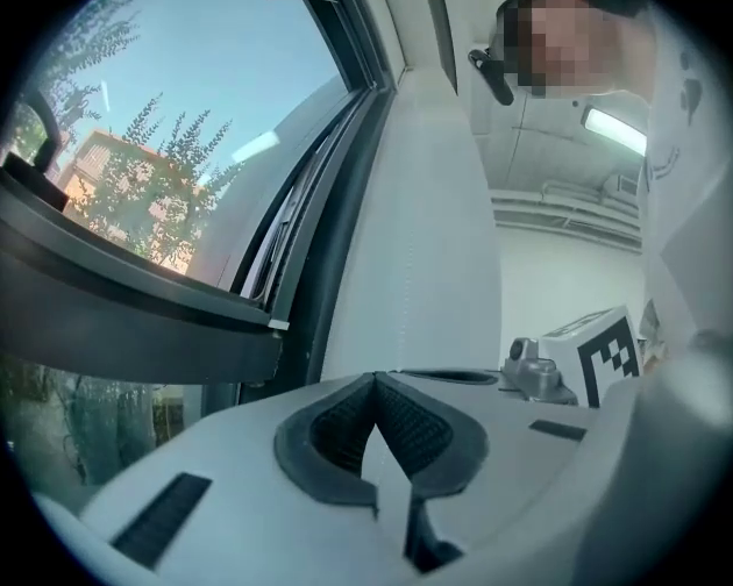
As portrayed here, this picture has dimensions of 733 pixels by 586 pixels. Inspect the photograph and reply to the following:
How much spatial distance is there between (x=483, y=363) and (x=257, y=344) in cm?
27.2

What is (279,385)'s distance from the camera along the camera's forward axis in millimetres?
216

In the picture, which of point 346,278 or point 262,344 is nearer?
point 262,344

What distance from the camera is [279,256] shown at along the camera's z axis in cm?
22.1

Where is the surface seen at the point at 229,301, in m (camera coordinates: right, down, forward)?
(-0.136, 0.009, 0.149)

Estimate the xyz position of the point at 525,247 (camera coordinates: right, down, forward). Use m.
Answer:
(1.711, -0.491, 1.466)

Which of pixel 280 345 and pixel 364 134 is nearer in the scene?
pixel 280 345

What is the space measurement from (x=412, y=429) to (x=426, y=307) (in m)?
0.16

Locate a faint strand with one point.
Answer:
(404,326)

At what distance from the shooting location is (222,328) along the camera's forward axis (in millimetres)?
150

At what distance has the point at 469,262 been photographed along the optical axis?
0.693 ft

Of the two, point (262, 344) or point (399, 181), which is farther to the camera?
point (399, 181)

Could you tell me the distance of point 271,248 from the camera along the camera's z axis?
28.0 centimetres

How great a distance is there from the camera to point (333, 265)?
25.3 centimetres

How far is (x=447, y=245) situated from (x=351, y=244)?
152 millimetres

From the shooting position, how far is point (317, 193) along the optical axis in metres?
0.24

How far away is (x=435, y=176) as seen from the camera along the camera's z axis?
0.877ft

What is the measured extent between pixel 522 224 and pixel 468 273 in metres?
2.12
